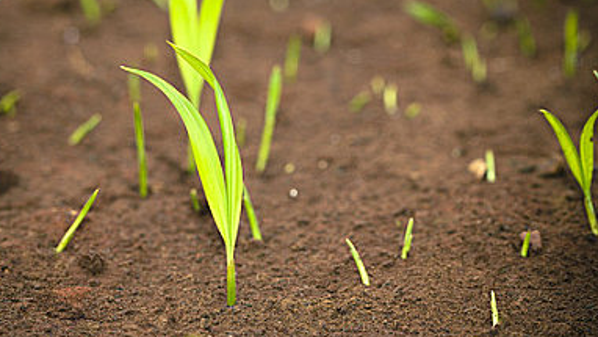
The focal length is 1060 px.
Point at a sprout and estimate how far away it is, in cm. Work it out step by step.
Pixel: (210, 162)
Opposite edges: (176, 46), (235, 300)
Size in pixels = √((235 - 176)² + (300 - 46)²) = 261 px
Physical size ≈ 7.5 cm
Depth = focal length · physical size / size in pixels = 1060 · 7.5 / 261 = 30.5 cm
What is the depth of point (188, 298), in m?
0.325
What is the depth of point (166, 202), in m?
0.366
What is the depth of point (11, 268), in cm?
33.3
